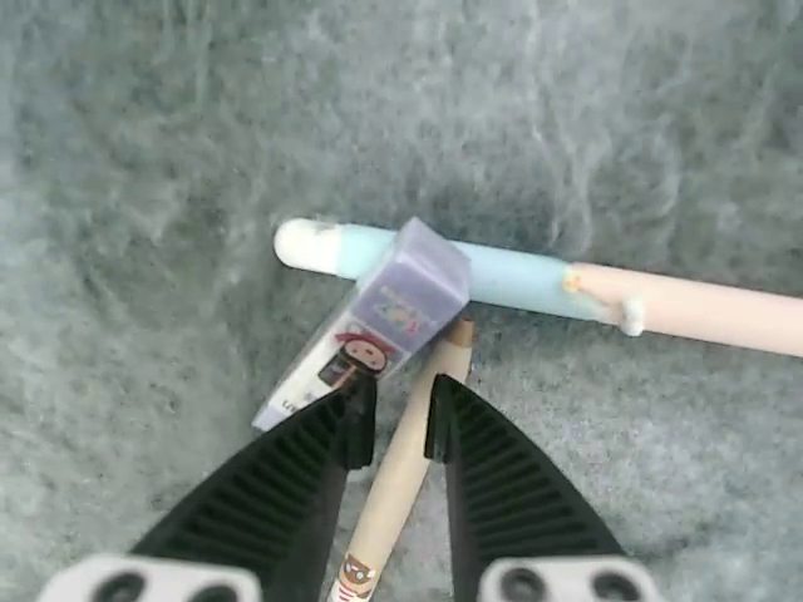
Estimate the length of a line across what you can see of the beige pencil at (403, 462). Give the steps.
Real size ~ 1.2 cm
Edge pixels: (384, 454), (425, 472)
Size in pixels = sqrt((425 - 384)**2 + (472 - 454)**2) = 45 px
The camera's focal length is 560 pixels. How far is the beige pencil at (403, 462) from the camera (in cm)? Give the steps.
Distance from the camera = focal length * real size / size in pixels = 560 * 1.2 / 45 = 14.9 cm
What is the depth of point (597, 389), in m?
0.137
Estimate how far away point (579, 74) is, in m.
0.119
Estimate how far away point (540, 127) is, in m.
0.123
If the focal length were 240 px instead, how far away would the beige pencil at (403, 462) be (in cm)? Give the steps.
Distance from the camera = focal length * real size / size in pixels = 240 * 1.2 / 45 = 6.4 cm
